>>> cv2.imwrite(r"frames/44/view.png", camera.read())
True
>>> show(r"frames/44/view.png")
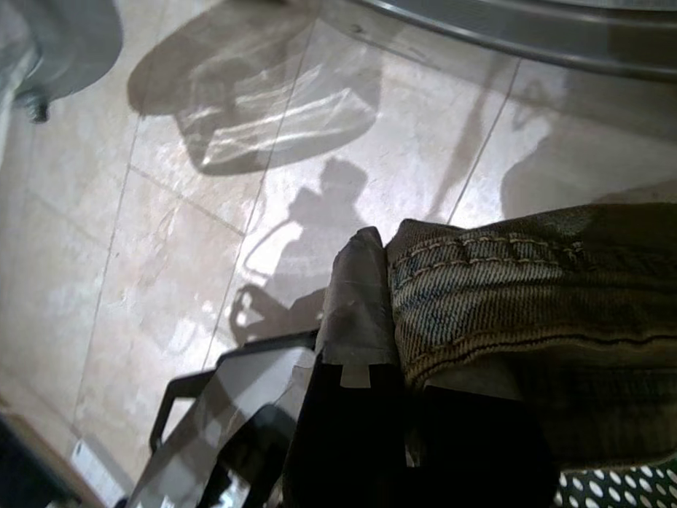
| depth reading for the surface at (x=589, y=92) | 56 centimeters. |
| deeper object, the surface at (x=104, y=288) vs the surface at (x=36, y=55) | The surface at (x=104, y=288). |
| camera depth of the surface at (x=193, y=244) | 92 centimeters. |
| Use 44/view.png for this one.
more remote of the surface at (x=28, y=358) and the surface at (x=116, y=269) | The surface at (x=28, y=358). |
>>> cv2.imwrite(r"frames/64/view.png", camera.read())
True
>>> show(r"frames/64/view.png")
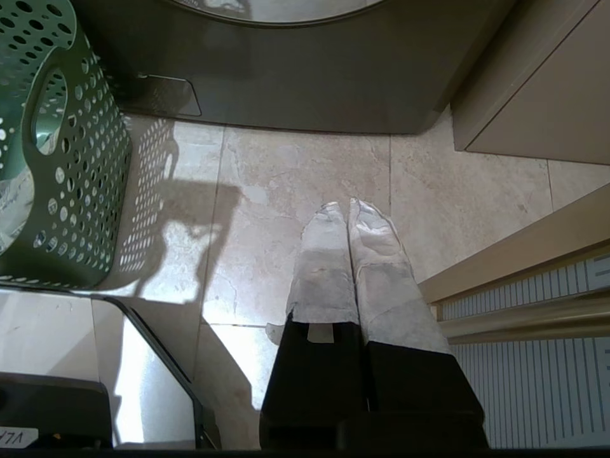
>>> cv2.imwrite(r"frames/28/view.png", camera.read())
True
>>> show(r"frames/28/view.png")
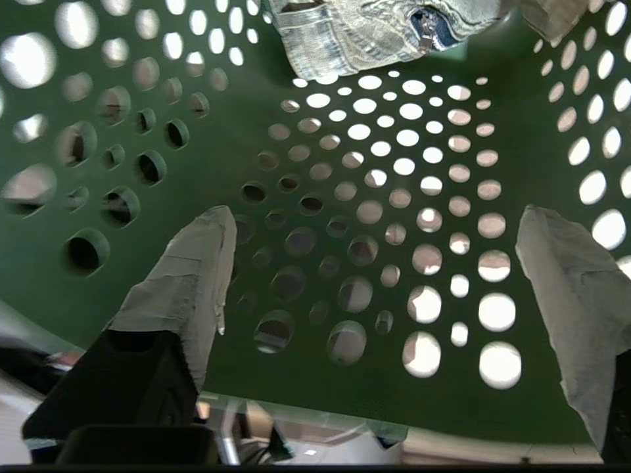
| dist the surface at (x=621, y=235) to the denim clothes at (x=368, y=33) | 21 centimeters. |
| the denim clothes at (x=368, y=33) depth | 29 centimeters. |
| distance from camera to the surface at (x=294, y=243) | 27 centimeters. |
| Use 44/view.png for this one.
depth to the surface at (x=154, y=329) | 101 centimeters. |
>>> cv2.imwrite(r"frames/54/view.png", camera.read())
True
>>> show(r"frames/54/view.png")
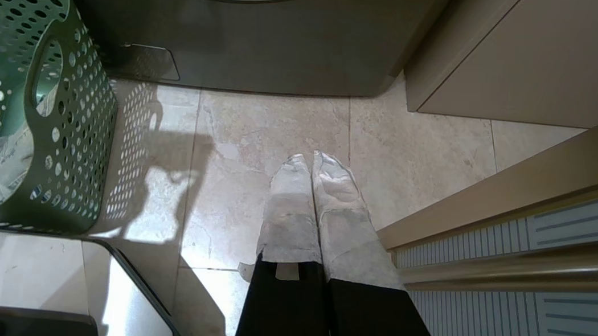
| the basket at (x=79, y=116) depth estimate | 56 centimeters. |
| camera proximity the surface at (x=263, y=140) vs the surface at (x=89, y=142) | The surface at (x=89, y=142). |
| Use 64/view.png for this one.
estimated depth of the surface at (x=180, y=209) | 76 centimeters. |
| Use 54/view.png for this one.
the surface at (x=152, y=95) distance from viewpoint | 78 centimeters. |
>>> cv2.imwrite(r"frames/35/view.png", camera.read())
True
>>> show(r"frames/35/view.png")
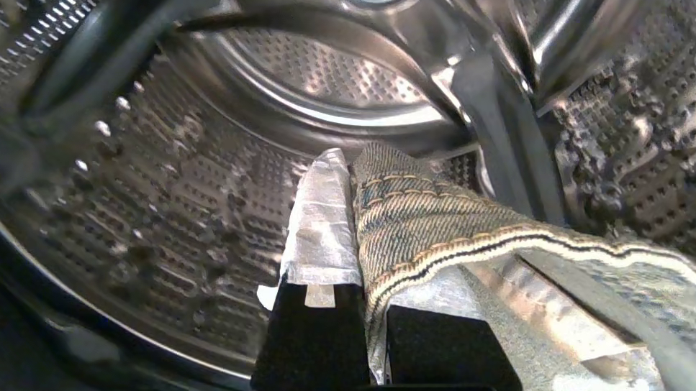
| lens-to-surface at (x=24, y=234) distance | 26 centimeters. |
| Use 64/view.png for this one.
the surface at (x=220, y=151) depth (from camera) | 80 centimeters. |
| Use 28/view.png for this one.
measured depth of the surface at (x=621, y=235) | 21 centimeters. |
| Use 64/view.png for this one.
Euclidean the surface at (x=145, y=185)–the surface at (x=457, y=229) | 61 centimeters. |
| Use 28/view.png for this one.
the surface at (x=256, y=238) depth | 27 centimeters. |
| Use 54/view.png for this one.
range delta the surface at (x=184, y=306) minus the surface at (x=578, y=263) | 49 centimeters. |
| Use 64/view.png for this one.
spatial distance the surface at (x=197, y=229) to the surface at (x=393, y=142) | 42 centimeters. |
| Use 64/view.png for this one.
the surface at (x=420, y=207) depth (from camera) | 79 centimeters. |
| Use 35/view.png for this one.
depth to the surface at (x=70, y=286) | 27 centimeters. |
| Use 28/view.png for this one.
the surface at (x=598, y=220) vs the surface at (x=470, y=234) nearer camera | The surface at (x=598, y=220). |
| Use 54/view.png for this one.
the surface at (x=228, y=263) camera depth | 70 centimeters. |
